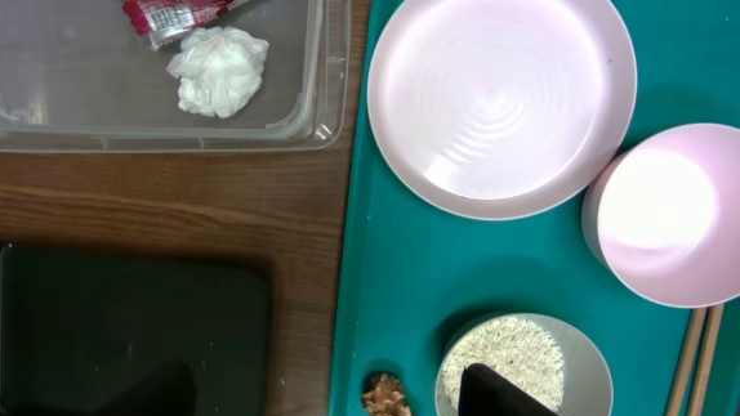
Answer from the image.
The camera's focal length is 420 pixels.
The white tissue sits 267 mm from the gripper's fingertips.
